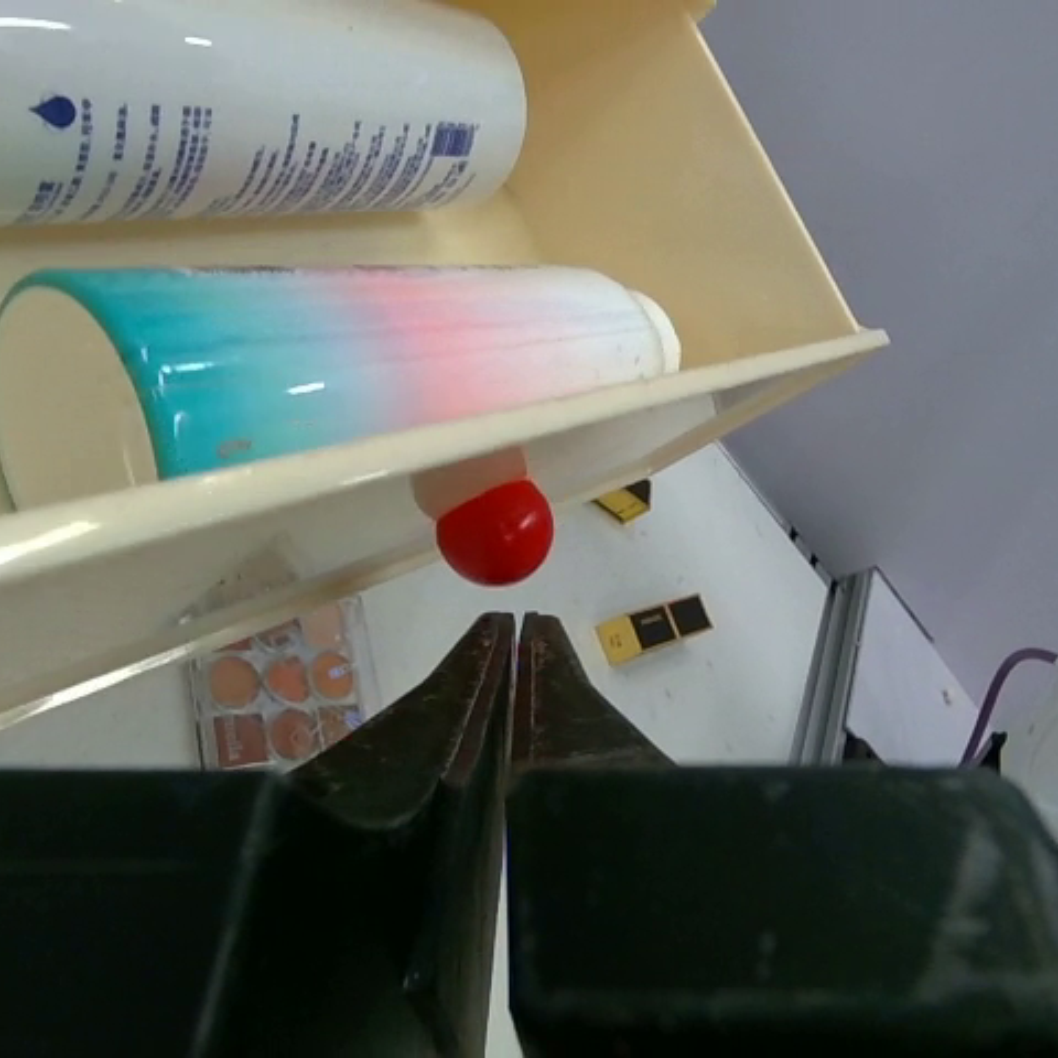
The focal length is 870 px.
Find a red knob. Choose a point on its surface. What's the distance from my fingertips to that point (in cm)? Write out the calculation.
Where the fingertips would meet: pixel (516, 634), depth ≈ 14.9 cm
Red knob: pixel (492, 538), depth ≈ 13.5 cm
Ahead = object depth - fingertip depth = 13.5 - 14.9 = -1.4 cm
Right of the fingertips ≈ -0.3 cm
Down from the fingertips ≈ -1.6 cm
Straight-line distance = √(ahead² + right² + down²) = √((-1.4)² + (-0.3)² + (-1.6)²) = 2.1 cm
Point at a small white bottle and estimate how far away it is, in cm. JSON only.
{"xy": [14, 111], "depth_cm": 11.2}
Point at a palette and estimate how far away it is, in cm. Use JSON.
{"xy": [278, 695], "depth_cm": 31.7}
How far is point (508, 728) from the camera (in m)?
0.095
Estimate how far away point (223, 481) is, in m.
0.072
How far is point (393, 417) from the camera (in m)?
0.121
